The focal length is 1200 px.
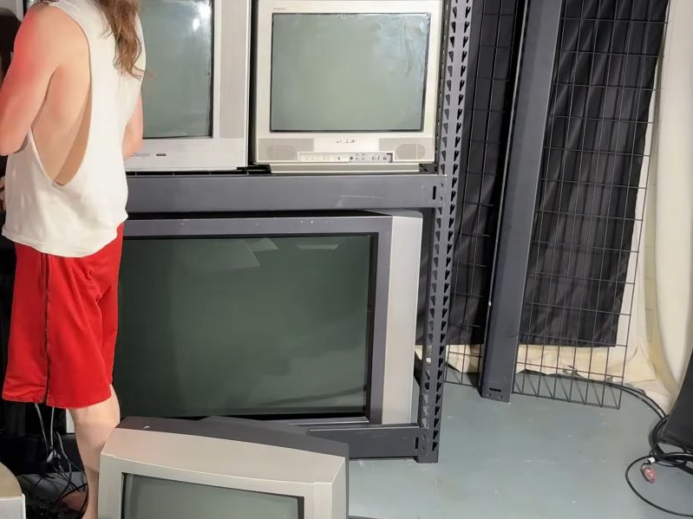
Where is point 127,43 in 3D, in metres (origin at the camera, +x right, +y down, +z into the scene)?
(-0.45, -0.45, 2.46)

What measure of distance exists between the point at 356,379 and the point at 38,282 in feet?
3.51

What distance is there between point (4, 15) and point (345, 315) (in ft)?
3.84

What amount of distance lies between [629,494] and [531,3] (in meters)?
1.41

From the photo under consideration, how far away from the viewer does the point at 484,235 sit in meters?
3.90

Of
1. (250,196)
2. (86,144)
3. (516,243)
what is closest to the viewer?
(86,144)

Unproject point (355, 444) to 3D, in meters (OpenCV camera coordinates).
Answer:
(0.02, 0.52, 3.36)

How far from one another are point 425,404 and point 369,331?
29cm

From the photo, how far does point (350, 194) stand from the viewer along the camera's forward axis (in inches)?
123

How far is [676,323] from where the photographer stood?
390 cm

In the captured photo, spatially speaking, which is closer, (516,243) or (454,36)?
(454,36)

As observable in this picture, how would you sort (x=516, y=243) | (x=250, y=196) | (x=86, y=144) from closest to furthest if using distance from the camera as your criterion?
(x=86, y=144) → (x=250, y=196) → (x=516, y=243)

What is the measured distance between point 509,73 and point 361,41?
84 cm

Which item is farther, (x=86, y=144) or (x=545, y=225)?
(x=545, y=225)

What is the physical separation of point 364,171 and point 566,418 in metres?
1.14

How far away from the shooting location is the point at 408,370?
332cm

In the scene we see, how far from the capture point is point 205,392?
321 cm

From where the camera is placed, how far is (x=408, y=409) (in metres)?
3.38

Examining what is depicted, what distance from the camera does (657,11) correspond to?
3.65m

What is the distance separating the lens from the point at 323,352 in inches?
128

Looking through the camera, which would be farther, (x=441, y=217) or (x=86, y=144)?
(x=441, y=217)

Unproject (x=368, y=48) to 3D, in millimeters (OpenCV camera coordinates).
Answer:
(52, -533, 3050)

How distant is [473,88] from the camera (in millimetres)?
3800
